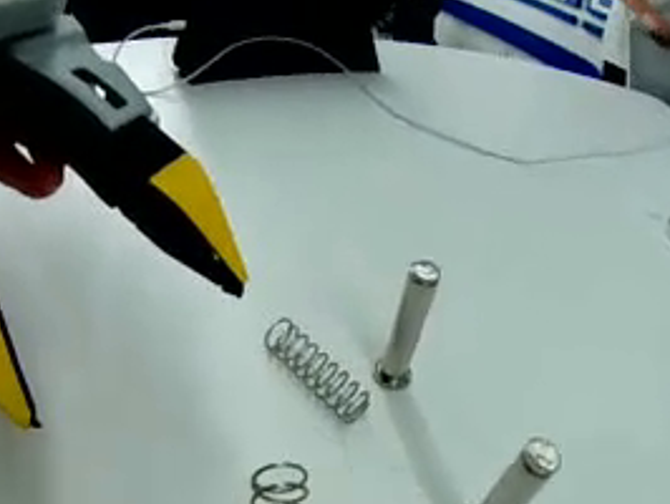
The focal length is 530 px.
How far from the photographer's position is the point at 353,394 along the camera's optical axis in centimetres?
20.3

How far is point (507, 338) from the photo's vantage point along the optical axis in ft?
0.83

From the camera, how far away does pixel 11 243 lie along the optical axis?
26.3 cm

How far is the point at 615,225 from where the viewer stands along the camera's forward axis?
391 mm

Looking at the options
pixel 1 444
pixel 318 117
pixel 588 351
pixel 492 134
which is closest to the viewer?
pixel 1 444

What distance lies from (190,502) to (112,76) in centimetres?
15.5

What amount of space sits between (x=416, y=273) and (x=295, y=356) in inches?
2.56

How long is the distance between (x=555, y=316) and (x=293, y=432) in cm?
16.7

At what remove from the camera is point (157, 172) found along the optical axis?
0.534 feet

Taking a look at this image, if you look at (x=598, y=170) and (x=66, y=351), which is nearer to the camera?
(x=66, y=351)

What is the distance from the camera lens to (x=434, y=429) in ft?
0.66

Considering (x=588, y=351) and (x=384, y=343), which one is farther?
(x=588, y=351)

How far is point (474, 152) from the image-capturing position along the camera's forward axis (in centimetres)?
44.5

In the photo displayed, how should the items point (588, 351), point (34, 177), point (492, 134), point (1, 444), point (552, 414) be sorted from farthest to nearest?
point (492, 134) → point (588, 351) → point (552, 414) → point (34, 177) → point (1, 444)

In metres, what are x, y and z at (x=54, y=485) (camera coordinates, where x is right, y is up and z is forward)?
(-0.099, -0.079, 0.154)

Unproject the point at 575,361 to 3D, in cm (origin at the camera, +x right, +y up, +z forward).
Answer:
(12.5, -5.1, 25.0)

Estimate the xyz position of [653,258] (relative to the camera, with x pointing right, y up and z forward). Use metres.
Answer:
(0.248, 0.007, 0.362)

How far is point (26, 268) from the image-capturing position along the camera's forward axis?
9.68 inches

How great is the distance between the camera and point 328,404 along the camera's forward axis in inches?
8.02

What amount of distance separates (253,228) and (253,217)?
0.036ft

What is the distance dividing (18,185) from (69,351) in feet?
0.25

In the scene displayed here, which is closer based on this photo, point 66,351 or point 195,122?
point 66,351

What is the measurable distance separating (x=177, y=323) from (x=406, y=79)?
0.47m
